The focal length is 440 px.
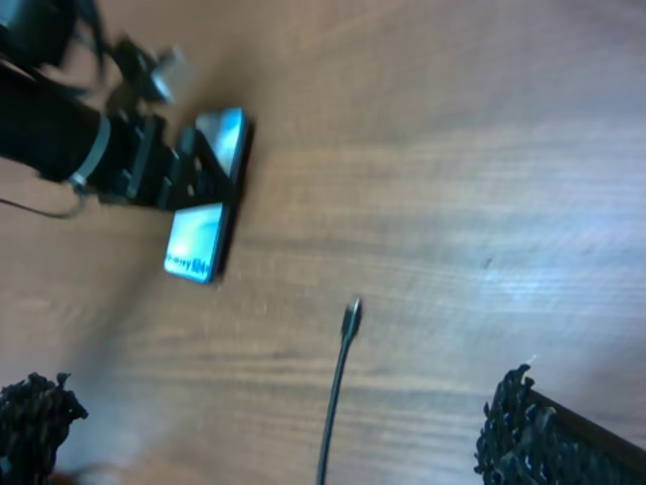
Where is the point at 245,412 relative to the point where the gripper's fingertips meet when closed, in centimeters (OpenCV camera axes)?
(-5.6, 10.8, 26.6)

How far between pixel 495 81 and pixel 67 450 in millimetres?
559

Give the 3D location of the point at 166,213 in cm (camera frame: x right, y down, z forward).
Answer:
(-16.3, -3.0, 43.8)

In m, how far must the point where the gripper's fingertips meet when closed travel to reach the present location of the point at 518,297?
0.222

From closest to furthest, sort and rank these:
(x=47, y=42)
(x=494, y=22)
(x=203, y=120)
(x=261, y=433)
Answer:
(x=47, y=42)
(x=494, y=22)
(x=261, y=433)
(x=203, y=120)

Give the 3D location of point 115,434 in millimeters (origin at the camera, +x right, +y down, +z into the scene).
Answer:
(-218, 201, 436)

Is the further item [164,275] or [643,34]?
[164,275]

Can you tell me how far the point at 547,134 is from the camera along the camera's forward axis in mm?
281

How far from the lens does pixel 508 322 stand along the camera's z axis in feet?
0.910

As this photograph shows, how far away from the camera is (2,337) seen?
577 mm

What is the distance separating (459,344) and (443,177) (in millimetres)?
111

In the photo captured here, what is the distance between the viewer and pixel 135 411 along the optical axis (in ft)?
1.395

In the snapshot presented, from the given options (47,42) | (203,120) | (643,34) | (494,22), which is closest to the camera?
(47,42)

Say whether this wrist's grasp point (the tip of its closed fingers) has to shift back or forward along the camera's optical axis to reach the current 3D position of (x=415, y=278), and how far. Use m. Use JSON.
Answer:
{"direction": "forward", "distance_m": 0.214}

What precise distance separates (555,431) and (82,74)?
654mm

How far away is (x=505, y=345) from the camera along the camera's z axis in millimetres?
276

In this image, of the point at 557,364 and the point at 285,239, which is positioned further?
the point at 285,239

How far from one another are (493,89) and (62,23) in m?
0.276

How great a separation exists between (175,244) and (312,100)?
0.178 metres

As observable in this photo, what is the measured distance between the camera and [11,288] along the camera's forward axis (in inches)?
22.90

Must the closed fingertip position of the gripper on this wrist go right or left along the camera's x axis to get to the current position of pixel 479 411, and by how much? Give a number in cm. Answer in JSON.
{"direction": "right", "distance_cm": 10.5}

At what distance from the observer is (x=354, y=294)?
1.075 feet

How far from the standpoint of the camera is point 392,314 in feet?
1.024

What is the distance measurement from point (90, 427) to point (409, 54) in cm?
48.5

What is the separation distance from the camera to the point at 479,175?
296 mm

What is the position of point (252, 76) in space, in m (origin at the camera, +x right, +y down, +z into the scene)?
(-0.067, -0.156, 0.404)

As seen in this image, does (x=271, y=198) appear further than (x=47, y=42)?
Yes
